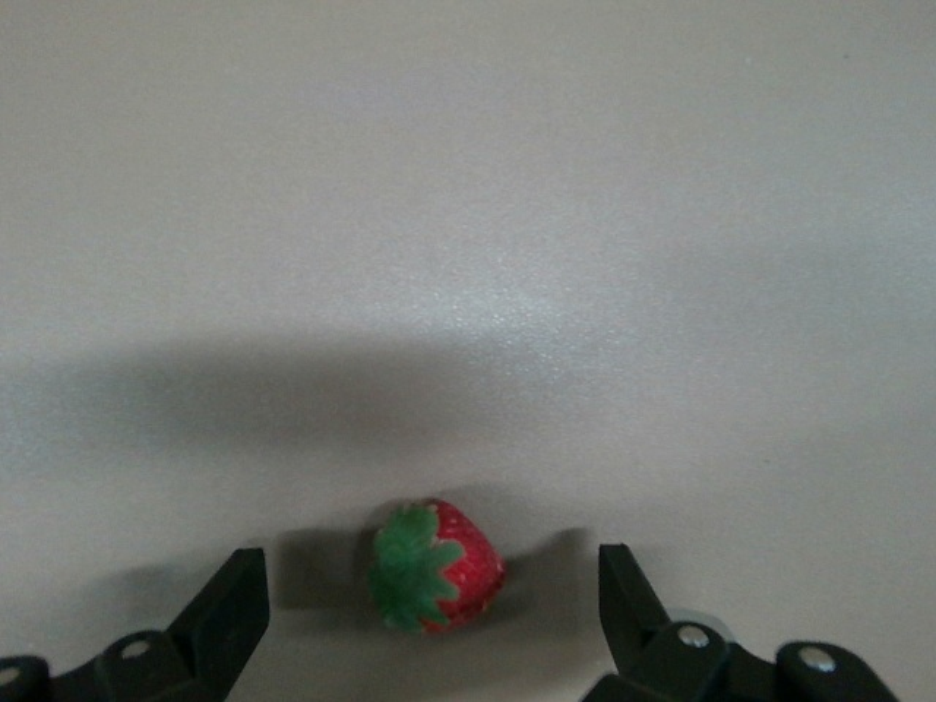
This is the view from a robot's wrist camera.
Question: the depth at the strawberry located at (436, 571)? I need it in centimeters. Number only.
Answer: 13.7

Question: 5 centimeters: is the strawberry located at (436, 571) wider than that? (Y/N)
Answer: N.

